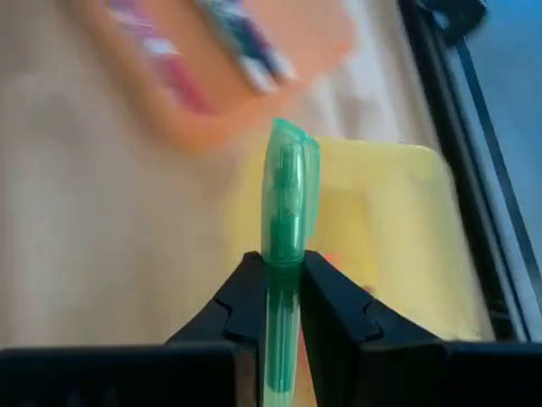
Camera-to-green marker at pixel [287, 215] range? Give it in cm.
About 9.1 centimetres.

Identify the one closer to the camera: the orange bin at pixel [220, 67] or the point at [71, 41].
The point at [71, 41].

Measure the yellow bin at pixel [391, 226] to the green marker at pixel [287, 215], straight line. Give it in cm.
About 19.3 centimetres.

Which one's further back, the point at [524, 34] or the yellow bin at pixel [391, 226]?
The point at [524, 34].

Estimate the camera's range to the point at [529, 16]. Give it in cm.
About 216.0 centimetres.

